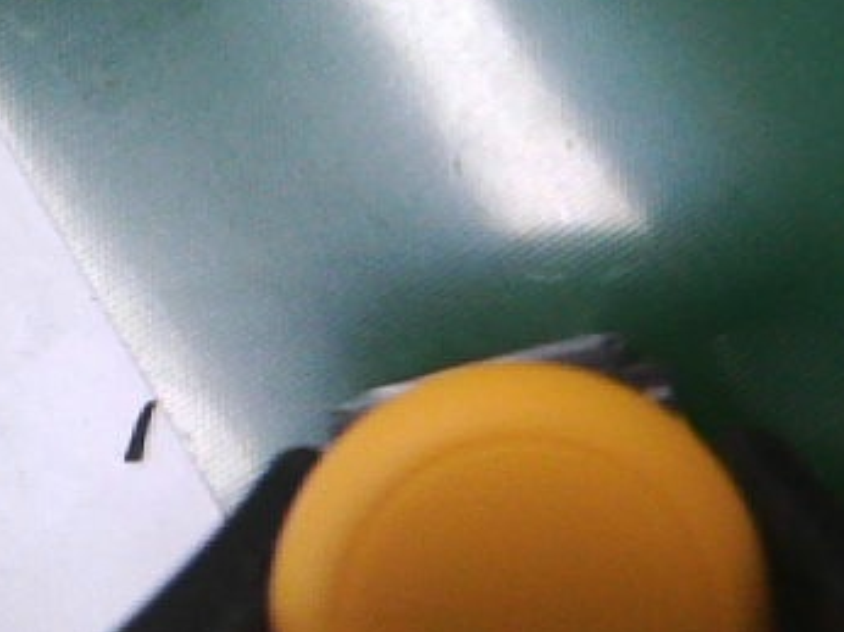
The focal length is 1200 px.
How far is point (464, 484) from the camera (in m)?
0.09
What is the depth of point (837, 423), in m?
0.16
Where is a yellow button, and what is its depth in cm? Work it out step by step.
Location: (518, 567)
Edge pixels: (271, 592), (767, 592)
Apparent size = 767 - 271 = 496 px
Physical size ≈ 3.6 cm
Distance from the camera = focal length × physical size / apparent size = 1200 × 3.6 / 496 = 8.7 cm
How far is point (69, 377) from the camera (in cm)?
24.2
